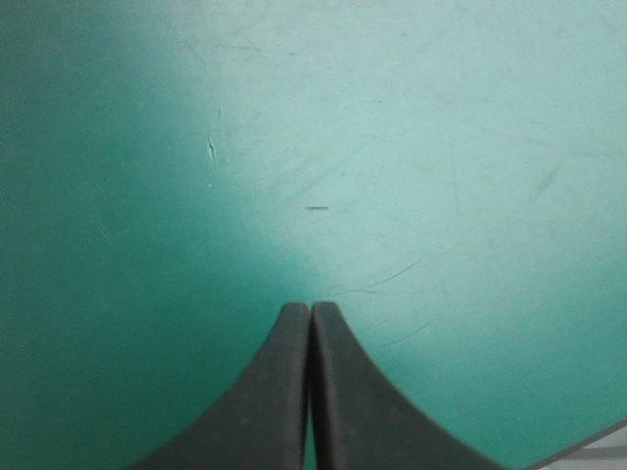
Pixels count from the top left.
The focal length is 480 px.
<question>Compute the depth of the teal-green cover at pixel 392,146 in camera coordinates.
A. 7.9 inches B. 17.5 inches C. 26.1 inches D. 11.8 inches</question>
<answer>A.</answer>
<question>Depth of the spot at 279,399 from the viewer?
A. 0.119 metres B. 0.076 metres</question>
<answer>B.</answer>
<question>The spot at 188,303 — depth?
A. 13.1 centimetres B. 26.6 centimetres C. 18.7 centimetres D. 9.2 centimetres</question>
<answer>C.</answer>
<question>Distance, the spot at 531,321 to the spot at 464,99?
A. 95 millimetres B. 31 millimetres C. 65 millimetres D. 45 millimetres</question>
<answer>A.</answer>
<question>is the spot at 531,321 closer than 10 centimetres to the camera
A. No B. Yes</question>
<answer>A.</answer>
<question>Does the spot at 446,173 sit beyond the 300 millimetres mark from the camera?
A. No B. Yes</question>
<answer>A.</answer>
